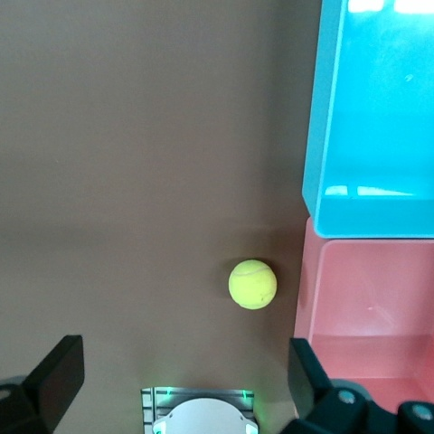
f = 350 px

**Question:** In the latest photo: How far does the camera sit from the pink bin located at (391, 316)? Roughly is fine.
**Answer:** About 0.54 meters

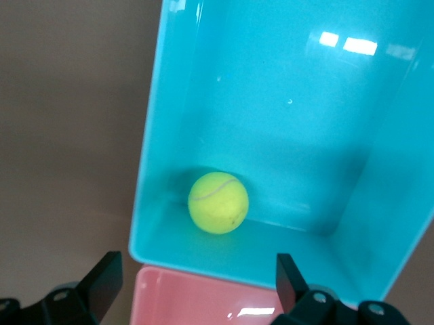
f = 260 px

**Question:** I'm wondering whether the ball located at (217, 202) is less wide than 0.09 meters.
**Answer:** Yes

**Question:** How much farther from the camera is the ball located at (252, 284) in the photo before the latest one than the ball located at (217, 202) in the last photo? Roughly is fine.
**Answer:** 0.20 meters

